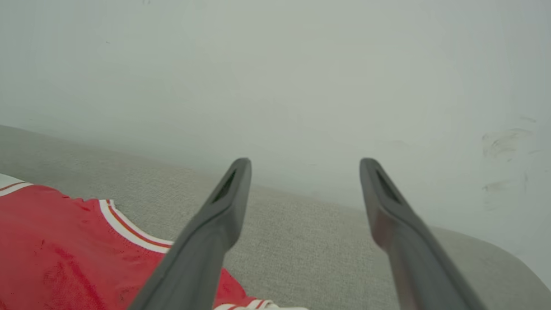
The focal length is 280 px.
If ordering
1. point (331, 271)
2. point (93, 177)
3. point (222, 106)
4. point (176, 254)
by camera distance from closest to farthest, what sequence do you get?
point (176, 254) → point (331, 271) → point (93, 177) → point (222, 106)

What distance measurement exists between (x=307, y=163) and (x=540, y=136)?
1.469 ft

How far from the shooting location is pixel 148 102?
24.84 inches

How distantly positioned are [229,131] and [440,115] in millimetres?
428

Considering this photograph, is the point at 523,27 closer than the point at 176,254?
No

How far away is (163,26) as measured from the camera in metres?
0.558

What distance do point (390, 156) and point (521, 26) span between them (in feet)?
1.020

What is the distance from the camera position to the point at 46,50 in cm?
65.1

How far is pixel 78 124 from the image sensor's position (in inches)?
27.86

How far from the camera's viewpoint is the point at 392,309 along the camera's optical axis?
0.252 m

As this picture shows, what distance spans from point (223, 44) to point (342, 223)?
405 millimetres

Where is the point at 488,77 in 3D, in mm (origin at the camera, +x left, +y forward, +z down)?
(-376, 439, -138)

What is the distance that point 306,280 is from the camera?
27.1 centimetres

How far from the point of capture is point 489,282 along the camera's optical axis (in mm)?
302

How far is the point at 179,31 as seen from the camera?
553 mm

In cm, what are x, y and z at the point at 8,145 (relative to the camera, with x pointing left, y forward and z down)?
(43.3, 46.0, -1.5)

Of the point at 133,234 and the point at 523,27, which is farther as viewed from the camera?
the point at 523,27

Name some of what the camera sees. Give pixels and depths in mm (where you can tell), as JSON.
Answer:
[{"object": "white wall", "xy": [303, 52], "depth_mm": 507}, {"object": "garment", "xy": [28, 254]}]
